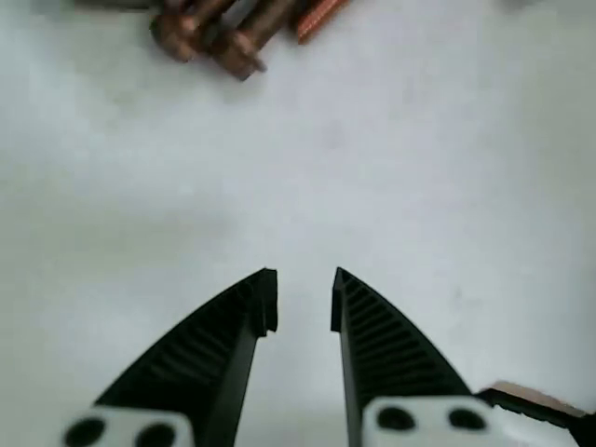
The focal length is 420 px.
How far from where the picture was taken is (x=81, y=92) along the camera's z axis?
0.153 meters

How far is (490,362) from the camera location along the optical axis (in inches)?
7.93

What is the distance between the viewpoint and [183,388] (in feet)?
0.276

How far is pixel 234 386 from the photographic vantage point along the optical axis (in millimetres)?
94

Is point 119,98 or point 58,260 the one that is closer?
point 119,98

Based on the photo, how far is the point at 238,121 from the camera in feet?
0.513

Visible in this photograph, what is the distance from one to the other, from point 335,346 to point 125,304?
0.324 feet

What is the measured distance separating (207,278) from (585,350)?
17.9cm

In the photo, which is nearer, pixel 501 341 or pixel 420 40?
pixel 420 40

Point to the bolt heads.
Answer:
(237, 55)

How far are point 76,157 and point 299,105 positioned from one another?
88 mm

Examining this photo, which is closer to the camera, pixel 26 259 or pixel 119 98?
pixel 119 98

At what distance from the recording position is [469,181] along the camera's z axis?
0.164m

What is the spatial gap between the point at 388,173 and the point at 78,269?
13.8cm

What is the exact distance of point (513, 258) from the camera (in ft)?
0.585

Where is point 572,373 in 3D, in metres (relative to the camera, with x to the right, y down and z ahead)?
(0.133, 0.073, 0.204)

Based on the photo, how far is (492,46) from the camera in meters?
0.144

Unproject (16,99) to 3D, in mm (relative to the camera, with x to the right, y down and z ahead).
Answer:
(-103, -45, 154)
